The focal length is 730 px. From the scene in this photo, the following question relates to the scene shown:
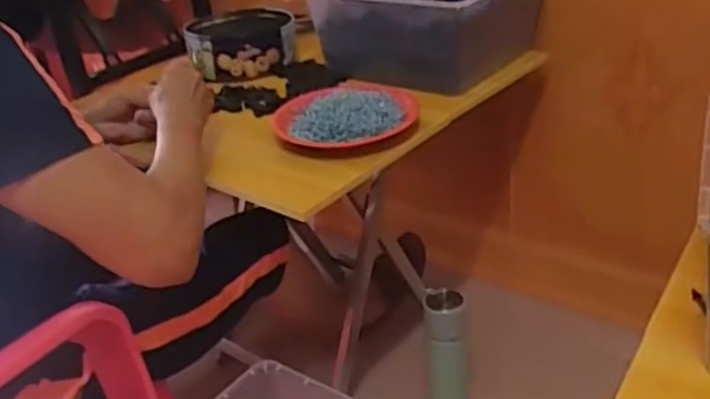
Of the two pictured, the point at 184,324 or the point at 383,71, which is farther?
the point at 383,71

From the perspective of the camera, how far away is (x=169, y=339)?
898 mm

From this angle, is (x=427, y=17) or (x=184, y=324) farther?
(x=427, y=17)

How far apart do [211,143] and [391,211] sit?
21.67 inches

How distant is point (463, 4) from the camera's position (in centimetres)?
101.5

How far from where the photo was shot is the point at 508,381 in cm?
127.3

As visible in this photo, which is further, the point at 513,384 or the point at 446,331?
the point at 513,384

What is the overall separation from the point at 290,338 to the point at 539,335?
1.460ft

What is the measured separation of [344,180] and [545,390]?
0.62 meters

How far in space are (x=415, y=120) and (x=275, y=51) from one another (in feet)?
1.19

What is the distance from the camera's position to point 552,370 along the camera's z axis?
4.112 ft

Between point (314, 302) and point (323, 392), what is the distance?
459mm

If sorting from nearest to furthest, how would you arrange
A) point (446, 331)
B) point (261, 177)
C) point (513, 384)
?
point (261, 177) → point (446, 331) → point (513, 384)

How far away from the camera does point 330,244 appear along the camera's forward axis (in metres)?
1.73

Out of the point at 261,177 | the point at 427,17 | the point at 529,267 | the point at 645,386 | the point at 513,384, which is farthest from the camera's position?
the point at 529,267

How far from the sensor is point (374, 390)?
4.913ft

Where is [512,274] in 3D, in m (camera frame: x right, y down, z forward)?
(0.311, 0.148, 1.430)

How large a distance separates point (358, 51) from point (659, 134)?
512 millimetres

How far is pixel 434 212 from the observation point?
146.7cm

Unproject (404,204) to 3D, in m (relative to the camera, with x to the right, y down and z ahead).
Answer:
(0.100, 0.009, 1.460)

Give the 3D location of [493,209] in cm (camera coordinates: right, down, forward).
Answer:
(27.8, 1.9, 145.7)

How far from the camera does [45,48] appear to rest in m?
1.40

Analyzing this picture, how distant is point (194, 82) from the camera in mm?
947
